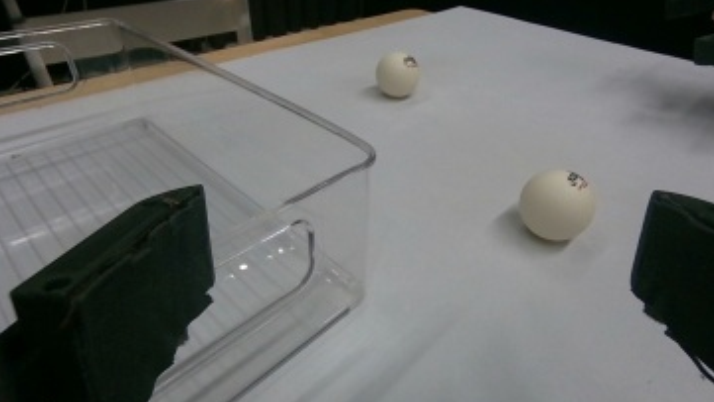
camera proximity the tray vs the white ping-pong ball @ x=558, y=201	The white ping-pong ball.
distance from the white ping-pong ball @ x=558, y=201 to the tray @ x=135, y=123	31.2cm.
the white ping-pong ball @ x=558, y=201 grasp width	3.8cm.
